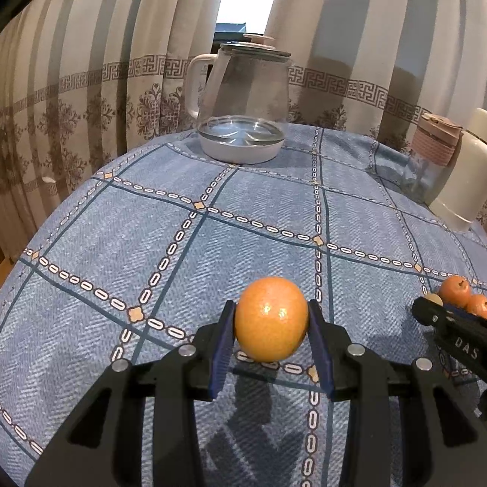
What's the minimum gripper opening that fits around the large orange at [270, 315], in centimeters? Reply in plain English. The large orange at [270, 315]: about 3.4 cm.
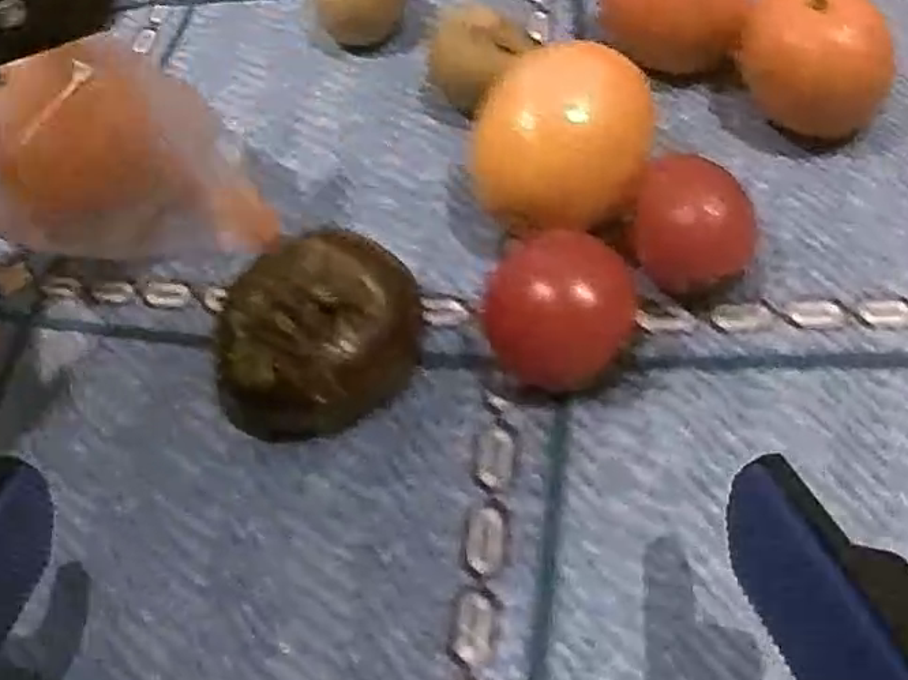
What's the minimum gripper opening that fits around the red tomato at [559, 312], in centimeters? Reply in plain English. The red tomato at [559, 312]: about 2.8 cm.
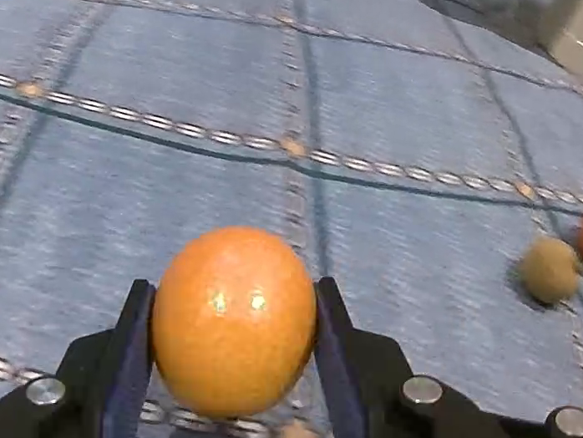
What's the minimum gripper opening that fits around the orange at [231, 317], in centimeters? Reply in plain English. The orange at [231, 317]: about 3.5 cm.
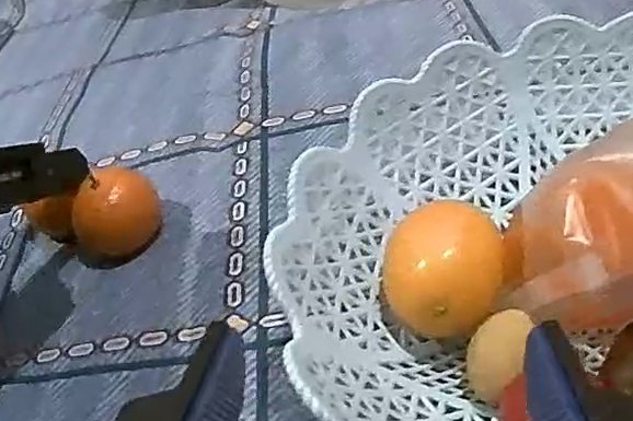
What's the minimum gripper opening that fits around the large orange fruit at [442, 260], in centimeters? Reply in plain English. The large orange fruit at [442, 260]: about 3.5 cm.
